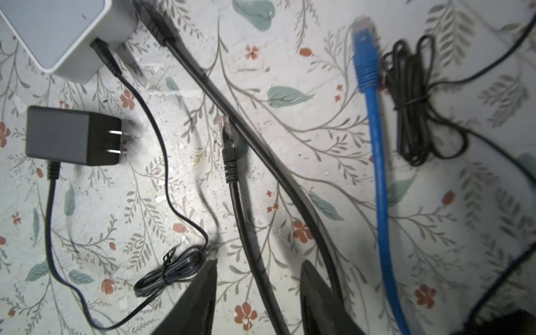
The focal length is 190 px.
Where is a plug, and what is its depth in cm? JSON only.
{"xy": [69, 136], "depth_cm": 12.7}
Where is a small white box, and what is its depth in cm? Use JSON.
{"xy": [56, 28], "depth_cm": 13.1}
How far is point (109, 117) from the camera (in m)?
0.139
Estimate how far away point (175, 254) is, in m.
0.148
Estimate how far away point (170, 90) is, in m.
0.144
